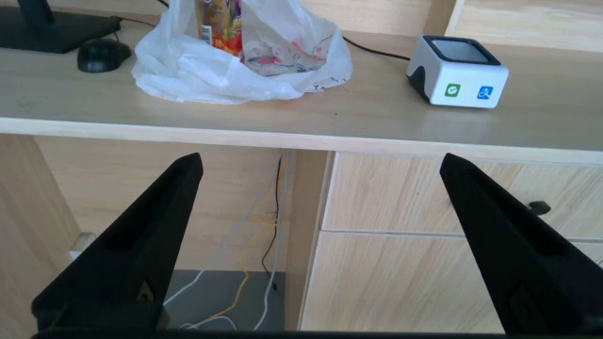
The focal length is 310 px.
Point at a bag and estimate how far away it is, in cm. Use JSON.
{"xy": [296, 51], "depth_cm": 49.0}
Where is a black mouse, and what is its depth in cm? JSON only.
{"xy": [104, 53], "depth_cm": 40.8}
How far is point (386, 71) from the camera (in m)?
0.477
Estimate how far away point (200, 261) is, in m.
1.171
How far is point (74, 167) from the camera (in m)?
0.882
